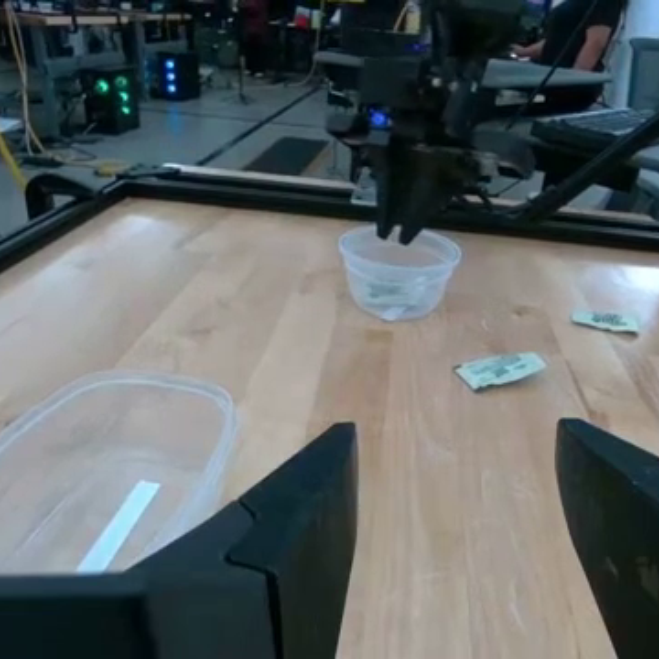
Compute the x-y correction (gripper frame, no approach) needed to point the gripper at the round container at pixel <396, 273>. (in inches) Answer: left by 0.5 inches / down by 2.5 inches
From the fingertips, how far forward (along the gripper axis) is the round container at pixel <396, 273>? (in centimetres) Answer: approx. 38.3 centimetres
